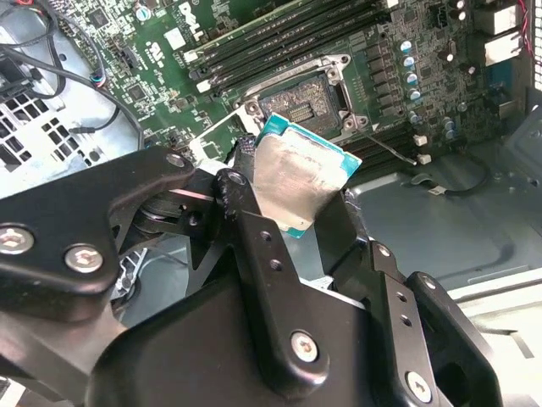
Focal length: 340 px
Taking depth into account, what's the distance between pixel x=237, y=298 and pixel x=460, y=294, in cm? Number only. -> 18.0
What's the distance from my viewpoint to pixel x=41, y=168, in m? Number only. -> 0.270
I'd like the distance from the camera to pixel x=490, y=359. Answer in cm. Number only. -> 8.7
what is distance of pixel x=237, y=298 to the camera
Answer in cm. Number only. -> 7.4
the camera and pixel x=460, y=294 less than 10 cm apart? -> no
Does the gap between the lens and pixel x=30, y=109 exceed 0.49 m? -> no
